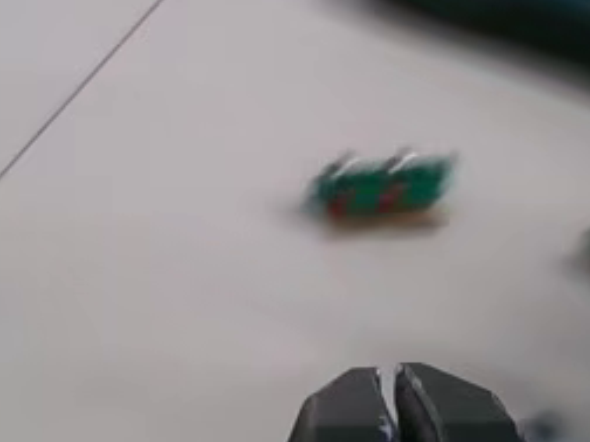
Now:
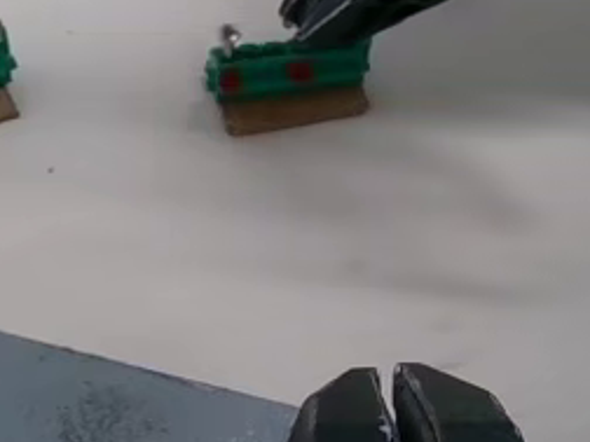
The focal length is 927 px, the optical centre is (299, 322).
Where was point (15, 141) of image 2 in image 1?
[434, 252]
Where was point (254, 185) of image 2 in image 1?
out of view
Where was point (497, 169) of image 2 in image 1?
out of view
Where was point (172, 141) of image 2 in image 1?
[552, 281]
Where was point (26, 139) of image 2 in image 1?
[443, 252]
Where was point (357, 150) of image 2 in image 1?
out of view
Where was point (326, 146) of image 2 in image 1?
out of view
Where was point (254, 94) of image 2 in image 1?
out of view
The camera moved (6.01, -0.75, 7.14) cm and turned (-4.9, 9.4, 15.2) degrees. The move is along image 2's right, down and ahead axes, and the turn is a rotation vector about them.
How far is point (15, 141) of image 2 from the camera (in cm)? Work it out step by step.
Match in image 1: (434, 252)
Lens distortion: small
With the camera's turn undone = (434, 252) rotated by (4.9, -9.4, -15.2) degrees = (250, 160)
Disparity in x = 250 - 15 = 235 px
Pixels from centre = 250 - 299 = -49 px
Depth = (focal length * move right - pixels from centre * move ahead) / disparity = (927 * 6.01 - (-49) * 7.14) / 235 = (5571.27 - (-349.86)) / 235 = 5921.13 / 235 = 25.2 cm
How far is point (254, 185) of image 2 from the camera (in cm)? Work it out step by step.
Match in image 1: out of view, so can't triangulate
Depth ≈ 25.1 cm
